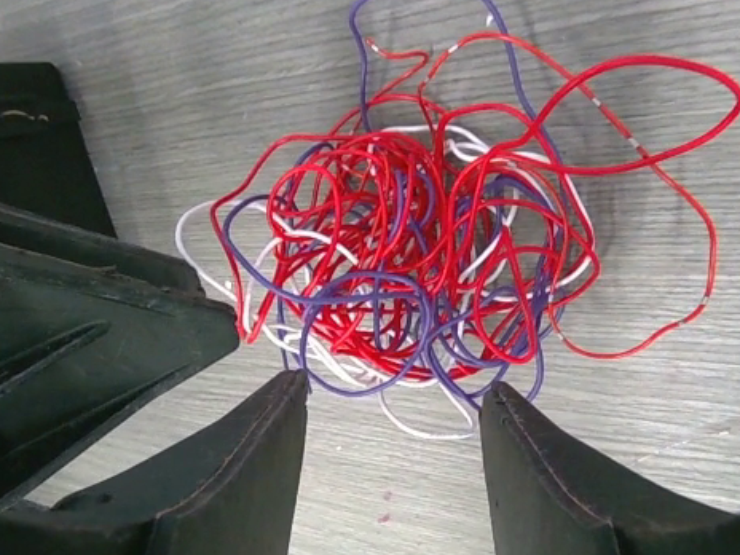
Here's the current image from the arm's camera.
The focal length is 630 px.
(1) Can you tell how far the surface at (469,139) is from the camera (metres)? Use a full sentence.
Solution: The range from the camera to the surface at (469,139) is 0.223 m.
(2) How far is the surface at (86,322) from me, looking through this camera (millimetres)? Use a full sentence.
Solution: The distance from the camera to the surface at (86,322) is 149 mm.
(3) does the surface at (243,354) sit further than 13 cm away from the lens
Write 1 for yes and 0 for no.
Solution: 1
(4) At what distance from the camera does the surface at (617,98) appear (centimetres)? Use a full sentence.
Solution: The surface at (617,98) has a depth from the camera of 19.7 cm.
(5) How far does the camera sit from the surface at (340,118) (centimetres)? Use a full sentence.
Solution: The surface at (340,118) sits 25.0 cm from the camera.
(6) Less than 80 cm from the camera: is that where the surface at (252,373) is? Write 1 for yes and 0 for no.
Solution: 1
